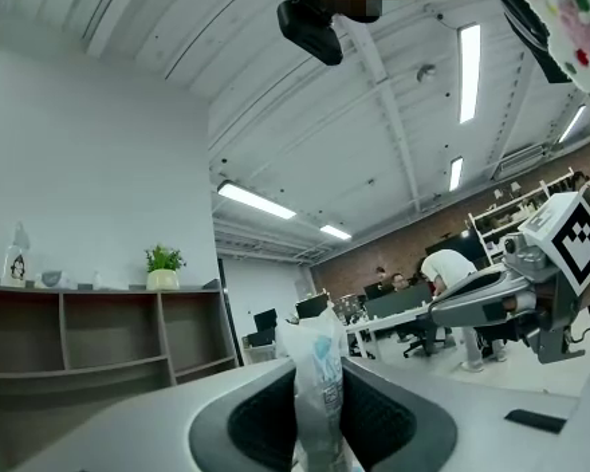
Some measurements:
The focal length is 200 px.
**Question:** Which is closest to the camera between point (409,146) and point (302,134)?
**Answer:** That would be point (302,134).

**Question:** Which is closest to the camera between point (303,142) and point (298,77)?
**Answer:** That would be point (298,77).

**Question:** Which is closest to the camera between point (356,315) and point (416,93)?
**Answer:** That would be point (416,93).

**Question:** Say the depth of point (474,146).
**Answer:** Roughly 2.65 m.

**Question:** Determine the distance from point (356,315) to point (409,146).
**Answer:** The distance is about 2.50 m.

